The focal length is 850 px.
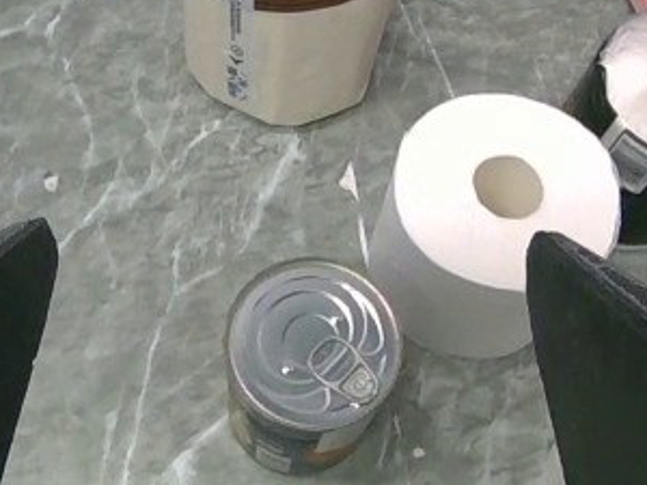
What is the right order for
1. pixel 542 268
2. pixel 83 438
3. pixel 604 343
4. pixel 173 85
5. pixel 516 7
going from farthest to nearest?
pixel 516 7 → pixel 173 85 → pixel 83 438 → pixel 542 268 → pixel 604 343

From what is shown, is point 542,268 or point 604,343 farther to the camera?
point 542,268

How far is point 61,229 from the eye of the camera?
0.48 m

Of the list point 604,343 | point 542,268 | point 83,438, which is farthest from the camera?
point 83,438

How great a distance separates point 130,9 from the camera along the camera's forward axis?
21.80 inches

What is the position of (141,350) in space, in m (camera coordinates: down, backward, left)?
(0.057, -0.460, 0.098)

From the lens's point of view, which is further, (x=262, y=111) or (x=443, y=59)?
(x=443, y=59)

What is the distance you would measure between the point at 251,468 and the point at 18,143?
0.776 ft

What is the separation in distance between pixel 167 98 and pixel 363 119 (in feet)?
0.41

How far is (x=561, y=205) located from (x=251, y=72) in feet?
0.62

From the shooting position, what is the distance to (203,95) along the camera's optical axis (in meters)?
0.53

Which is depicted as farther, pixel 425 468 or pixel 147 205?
pixel 147 205

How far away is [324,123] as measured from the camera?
0.53 meters

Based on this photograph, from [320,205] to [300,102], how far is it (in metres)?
0.06

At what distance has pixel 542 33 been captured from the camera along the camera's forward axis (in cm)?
57.4

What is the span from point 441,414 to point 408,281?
85mm

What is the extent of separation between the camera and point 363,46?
48.4cm

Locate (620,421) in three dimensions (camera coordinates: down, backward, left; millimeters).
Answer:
(21, -105, -36)

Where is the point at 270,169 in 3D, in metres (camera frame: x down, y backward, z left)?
(-0.045, -0.512, 0.032)

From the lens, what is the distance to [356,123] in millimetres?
531

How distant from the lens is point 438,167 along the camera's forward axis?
40.6 cm

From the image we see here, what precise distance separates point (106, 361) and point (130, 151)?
129 millimetres

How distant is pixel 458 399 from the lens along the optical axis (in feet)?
1.52
